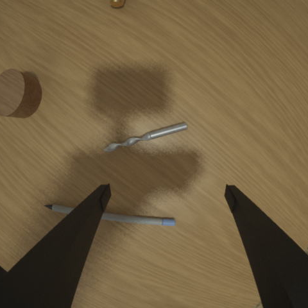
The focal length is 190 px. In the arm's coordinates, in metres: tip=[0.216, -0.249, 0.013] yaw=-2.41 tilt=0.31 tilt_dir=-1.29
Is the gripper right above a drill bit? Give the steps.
Drill bit: pixel (148, 136)
Spot straight below the gripper: (157, 168)
Error right in the image ≈ -0.009 m
Error up in the image ≈ 0.031 m
Image right, in the arm's axes = (cos(yaw), sin(yaw)) = (cos(-2.41), sin(-2.41)) = (-0.744, -0.668)
Image up, in the arm's axes = (-sin(yaw), cos(yaw)) = (0.668, -0.744)
Move = error right × image right + error up × image up = -0.009 × (-0.744, -0.668) + 0.031 × (0.668, -0.744) = (0.027, -0.017) m
Goal = tip + move = (0.216, -0.249) + (0.027, -0.017) = (0.243, -0.266) m
Distance to move = √(0.027² + (-0.017)²) = 0.032 m
Lined up (within 0.02 m)? 0.032 ≥ 0.02, so no
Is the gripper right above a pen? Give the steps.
Pen: pixel (120, 217)
Spot straight below the gripper: (157, 168)
Error right in the image ≈ -0.037 m
Error up in the image ≈ -0.047 m
Image right, in the arm's axes = (cos(yaw), sin(yaw)) = (cos(-2.41), sin(-2.41)) = (-0.744, -0.668)
Image up, in the arm's axes = (-sin(yaw), cos(yaw)) = (0.668, -0.744)
Move = error right × image right + error up × image up = -0.037 × (-0.744, -0.668) + (-0.047) × (0.668, -0.744) = (-0.004, 0.060) m
Goal = tip + move = (0.216, -0.249) + (-0.004, 0.060) = (0.212, -0.189) m
Distance to move = √((-0.004)² + 0.060²) = 0.060 m
Lined up (within 0.02 m)? 0.060 ≥ 0.02, so no
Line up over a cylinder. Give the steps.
Cylinder: pixel (15, 94)
Spot straight below the gripper: (157, 168)
Error right in the image ≈ -0.129 m
Error up in the image ≈ 0.070 m
Image right, in the arm's axes = (cos(yaw), sin(yaw)) = (cos(-2.41), sin(-2.41)) = (-0.744, -0.668)
Image up, in the arm's axes = (-sin(yaw), cos(yaw)) = (0.668, -0.744)
Move = error right × image right + error up × image up = -0.129 × (-0.744, -0.668) + 0.070 × (0.668, -0.744) = (0.143, 0.034) m
Goal = tip + move = (0.216, -0.249) + (0.143, 0.034) = (0.359, -0.215) m
Distance to move = √(0.143² + 0.034²) = 0.147 m
Already lined up (within 0.02 m)? 0.147 ≥ 0.02, so no
